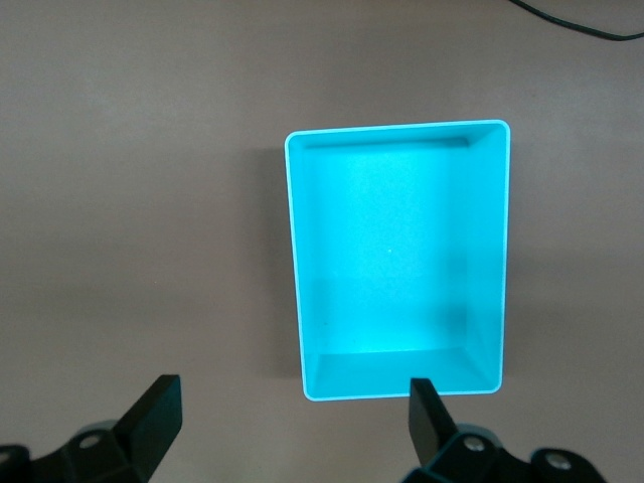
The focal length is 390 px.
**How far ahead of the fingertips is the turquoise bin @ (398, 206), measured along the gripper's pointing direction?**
0.377m

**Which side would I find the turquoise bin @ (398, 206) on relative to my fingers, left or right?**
right

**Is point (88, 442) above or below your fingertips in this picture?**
below

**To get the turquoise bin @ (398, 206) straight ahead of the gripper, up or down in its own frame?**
up

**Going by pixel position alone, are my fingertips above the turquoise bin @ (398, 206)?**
no

